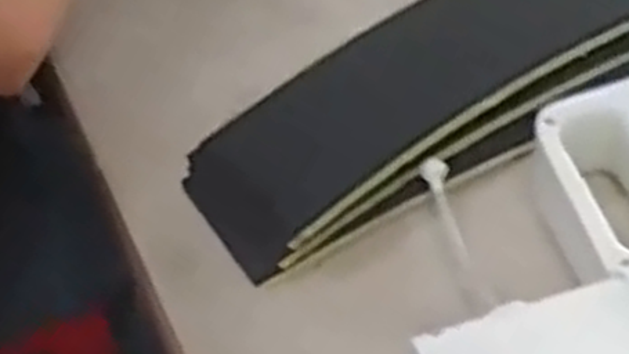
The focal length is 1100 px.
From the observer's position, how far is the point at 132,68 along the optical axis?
0.748 meters

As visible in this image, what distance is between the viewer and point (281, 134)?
64.6 cm

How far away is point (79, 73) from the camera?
725 millimetres

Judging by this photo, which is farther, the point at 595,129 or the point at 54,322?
the point at 54,322

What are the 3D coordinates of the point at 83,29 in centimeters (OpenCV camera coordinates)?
(-15.5, -9.9, 73.1)

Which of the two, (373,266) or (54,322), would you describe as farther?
(54,322)

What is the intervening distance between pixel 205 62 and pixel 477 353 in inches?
13.89

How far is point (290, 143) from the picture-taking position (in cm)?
64.4

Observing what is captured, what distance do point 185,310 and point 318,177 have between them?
11.0 cm

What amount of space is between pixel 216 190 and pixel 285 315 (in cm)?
8.6

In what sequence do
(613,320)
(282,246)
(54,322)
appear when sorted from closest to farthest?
(613,320) → (282,246) → (54,322)

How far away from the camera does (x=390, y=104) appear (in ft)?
2.266

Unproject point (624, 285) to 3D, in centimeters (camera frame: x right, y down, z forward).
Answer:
(14.6, 5.1, 52.4)

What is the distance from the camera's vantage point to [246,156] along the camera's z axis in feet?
2.100

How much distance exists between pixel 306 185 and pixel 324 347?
9.3 centimetres

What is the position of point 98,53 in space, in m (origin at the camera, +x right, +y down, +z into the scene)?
(-0.145, -0.083, 0.733)

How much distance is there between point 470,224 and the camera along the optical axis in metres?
0.643

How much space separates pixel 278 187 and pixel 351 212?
0.044 meters

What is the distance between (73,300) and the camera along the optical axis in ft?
3.117

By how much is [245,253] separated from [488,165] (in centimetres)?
15.5

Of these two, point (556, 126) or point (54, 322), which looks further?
point (54, 322)

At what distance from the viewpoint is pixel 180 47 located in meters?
0.772

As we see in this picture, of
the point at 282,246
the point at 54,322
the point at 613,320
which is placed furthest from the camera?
the point at 54,322
